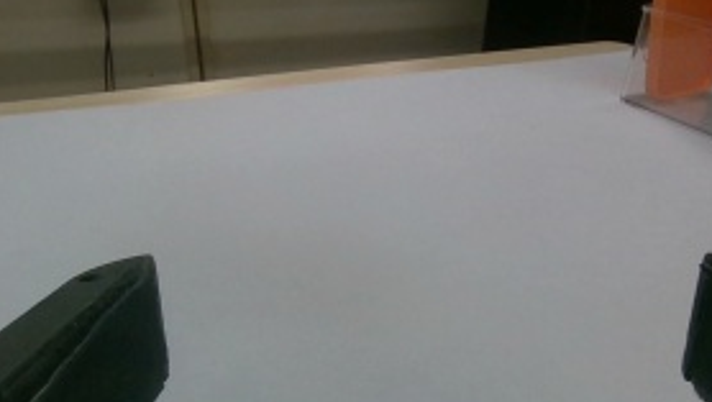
extra depth of the spot at (449,39) over the spot at (431,390): 1673mm.
the spot at (175,380) camera range: 190mm.
the spot at (103,298)–the spot at (431,390) distance: 139mm.
the spot at (103,298) camera range: 77mm.
further back: the spot at (536,359) or the spot at (549,42): The spot at (549,42).
